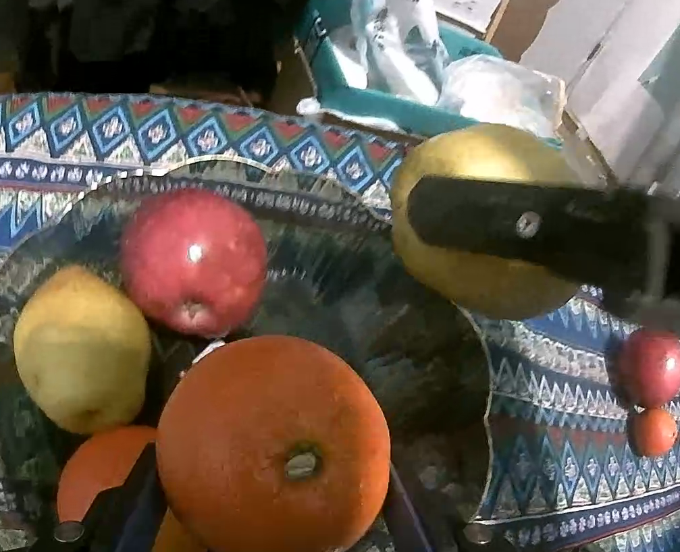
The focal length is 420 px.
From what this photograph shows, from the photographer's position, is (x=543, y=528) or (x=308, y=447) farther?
(x=543, y=528)

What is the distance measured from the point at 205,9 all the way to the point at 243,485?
570 millimetres

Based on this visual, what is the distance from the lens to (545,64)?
1502mm

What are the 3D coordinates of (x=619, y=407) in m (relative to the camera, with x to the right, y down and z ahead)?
(0.261, 0.103, 0.301)

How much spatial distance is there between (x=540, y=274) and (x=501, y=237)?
0.110 ft

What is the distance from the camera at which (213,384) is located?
0.089 m

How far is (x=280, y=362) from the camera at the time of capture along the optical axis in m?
0.094

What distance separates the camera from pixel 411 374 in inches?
8.27

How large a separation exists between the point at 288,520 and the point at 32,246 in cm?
17.7

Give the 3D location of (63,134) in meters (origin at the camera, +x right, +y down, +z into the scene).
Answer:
(-0.189, -0.111, 0.236)

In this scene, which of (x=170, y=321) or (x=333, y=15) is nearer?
(x=170, y=321)

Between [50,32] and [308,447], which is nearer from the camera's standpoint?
[308,447]

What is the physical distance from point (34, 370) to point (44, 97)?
240 millimetres

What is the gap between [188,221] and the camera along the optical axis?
168 millimetres

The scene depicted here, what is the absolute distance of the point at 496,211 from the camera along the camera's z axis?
8.7cm

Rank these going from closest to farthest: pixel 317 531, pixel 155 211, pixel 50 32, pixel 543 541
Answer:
pixel 317 531, pixel 155 211, pixel 543 541, pixel 50 32

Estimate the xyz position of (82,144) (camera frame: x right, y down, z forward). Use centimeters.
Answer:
(-17.2, -10.0, 23.9)

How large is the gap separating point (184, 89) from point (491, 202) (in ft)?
2.394

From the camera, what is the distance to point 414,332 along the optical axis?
0.705 feet

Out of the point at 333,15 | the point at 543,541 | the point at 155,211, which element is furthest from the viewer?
the point at 333,15

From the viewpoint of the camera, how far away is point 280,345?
3.96 inches

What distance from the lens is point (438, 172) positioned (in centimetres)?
11.4

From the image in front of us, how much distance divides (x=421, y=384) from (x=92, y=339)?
156 mm
